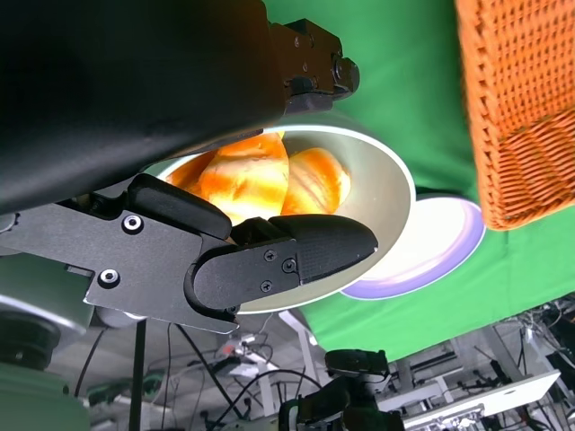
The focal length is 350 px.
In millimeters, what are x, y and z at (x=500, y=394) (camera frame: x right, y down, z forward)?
(910, 783, 1524)

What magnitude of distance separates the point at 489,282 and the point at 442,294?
0.084 metres

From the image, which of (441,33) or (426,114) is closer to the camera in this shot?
(441,33)

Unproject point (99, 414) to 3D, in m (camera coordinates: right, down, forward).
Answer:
(-1.373, 1.400, 2.454)

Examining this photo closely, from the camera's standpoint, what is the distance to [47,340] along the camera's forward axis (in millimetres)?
363

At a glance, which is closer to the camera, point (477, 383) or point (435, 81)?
point (435, 81)

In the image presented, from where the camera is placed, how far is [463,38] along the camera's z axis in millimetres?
182

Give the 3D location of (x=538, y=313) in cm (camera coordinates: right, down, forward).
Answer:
(208.6, 83.0, 295.9)

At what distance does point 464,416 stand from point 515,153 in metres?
1.728

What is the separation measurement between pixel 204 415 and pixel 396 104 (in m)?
3.496

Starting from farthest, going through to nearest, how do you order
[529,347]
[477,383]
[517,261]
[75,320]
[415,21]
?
1. [477,383]
2. [529,347]
3. [517,261]
4. [75,320]
5. [415,21]

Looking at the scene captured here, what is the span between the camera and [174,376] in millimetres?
2367

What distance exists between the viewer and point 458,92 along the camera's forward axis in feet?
0.998

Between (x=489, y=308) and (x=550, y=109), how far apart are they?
1.600ft

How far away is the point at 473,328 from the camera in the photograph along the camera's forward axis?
2.501ft

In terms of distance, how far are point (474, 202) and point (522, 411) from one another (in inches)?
186.76

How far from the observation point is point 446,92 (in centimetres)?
30.2

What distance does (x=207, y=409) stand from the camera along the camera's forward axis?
3034 mm

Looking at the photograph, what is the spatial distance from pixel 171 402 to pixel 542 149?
3062 millimetres

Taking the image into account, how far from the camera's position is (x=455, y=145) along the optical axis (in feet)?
1.149

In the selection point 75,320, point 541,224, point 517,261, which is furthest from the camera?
point 517,261

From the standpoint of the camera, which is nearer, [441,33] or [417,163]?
[441,33]

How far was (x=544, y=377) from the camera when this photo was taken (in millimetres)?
1474
